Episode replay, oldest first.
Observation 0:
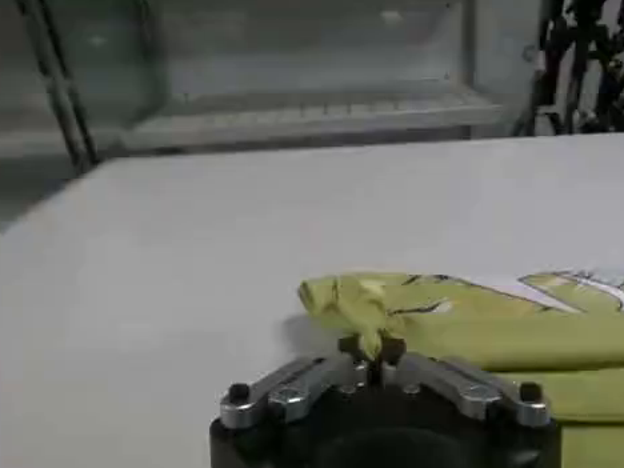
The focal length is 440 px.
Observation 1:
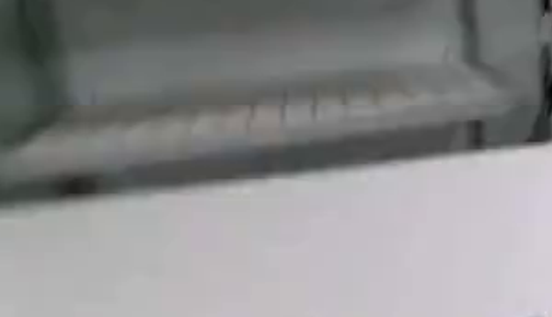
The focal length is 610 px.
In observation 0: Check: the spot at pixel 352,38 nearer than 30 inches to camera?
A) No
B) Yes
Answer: A) No
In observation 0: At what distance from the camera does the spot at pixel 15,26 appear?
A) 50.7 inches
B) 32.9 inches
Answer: A) 50.7 inches
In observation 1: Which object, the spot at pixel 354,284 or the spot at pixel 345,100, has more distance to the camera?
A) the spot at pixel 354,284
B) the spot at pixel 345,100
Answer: B) the spot at pixel 345,100
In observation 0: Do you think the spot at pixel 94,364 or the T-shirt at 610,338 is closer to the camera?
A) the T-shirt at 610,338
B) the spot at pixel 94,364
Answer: A) the T-shirt at 610,338
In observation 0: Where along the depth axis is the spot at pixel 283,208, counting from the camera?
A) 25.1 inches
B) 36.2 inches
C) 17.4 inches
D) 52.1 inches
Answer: C) 17.4 inches
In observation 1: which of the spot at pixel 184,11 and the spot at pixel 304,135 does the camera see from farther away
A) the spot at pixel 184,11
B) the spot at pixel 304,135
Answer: A) the spot at pixel 184,11
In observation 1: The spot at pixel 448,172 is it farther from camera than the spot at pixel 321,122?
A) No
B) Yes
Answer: A) No
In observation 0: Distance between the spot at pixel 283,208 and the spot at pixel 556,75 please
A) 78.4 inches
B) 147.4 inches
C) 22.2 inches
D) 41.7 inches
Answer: D) 41.7 inches
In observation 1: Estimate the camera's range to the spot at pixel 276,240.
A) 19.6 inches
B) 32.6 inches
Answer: A) 19.6 inches
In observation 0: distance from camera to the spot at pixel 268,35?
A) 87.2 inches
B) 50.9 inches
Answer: B) 50.9 inches
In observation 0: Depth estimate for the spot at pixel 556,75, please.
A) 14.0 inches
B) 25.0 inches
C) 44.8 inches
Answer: C) 44.8 inches
